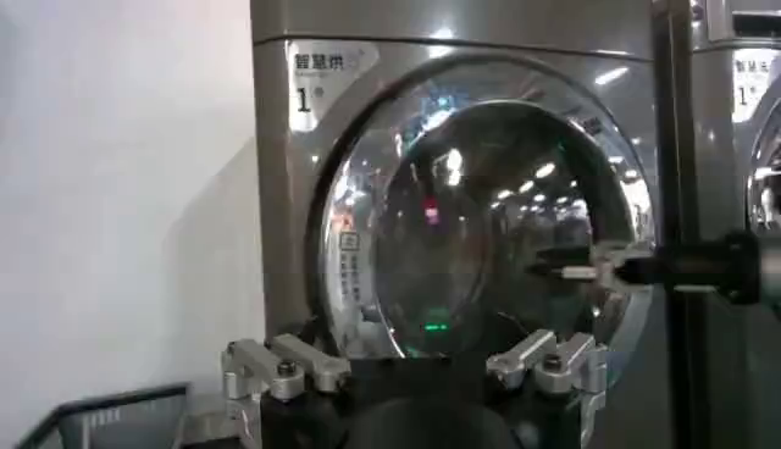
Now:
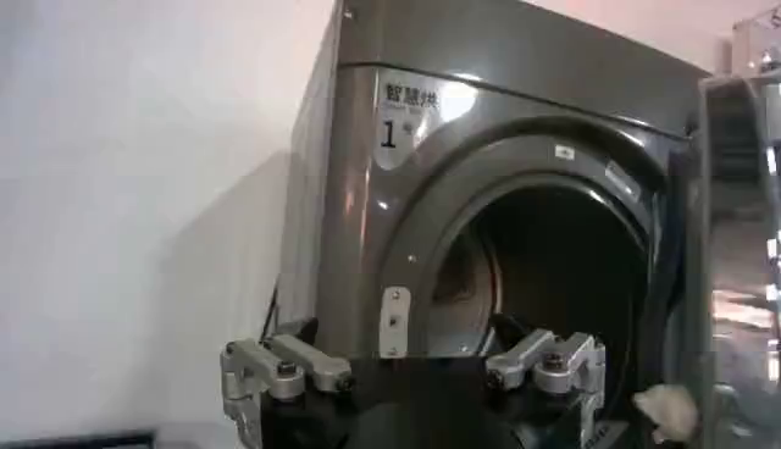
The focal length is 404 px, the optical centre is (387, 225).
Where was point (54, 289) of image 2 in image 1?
[84, 277]
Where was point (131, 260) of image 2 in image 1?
[144, 244]
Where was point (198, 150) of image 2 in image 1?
[186, 137]
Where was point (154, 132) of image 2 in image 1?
[143, 126]
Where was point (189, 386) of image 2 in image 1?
[214, 347]
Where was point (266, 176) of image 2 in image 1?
[253, 152]
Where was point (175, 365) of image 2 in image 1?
[198, 331]
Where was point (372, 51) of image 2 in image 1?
[279, 26]
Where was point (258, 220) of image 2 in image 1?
[251, 194]
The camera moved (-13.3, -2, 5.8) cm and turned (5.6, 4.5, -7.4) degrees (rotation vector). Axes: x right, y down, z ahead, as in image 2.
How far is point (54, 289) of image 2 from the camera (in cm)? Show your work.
Match in image 1: (84, 277)
Lens distortion: small
Corrected for the turn = (84, 277) rotated by (-5.6, -4.5, 7.4) degrees = (19, 277)
Shift in x = 19 − 54 = -35 px
Pixels from centre = 19 − 387 = -368 px
Depth = (focal length × move right − pixels from centre × move ahead) / shift = (404 × (-13.3) − (-368) × 5.8) / (-35) = (-5373.2 − (-2134.4)) / (-35) = -3238.8 / (-35) = 92.5 cm
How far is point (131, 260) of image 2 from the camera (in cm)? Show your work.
Match in image 1: (144, 244)
Lens distortion: small
Corrected for the turn = (144, 244) rotated by (-5.6, -4.5, 7.4) degrees = (94, 250)
Shift in x = 94 − 131 = -37 px
Pixels from centre = 94 − 387 = -293 px
Depth = (focal length × move right − pixels from centre × move ahead) / shift = (404 × (-13.3) − (-293) × 5.8) / (-37) = (-5373.2 − (-1699.4)) / (-37) = -3673.8 / (-37) = 99.3 cm
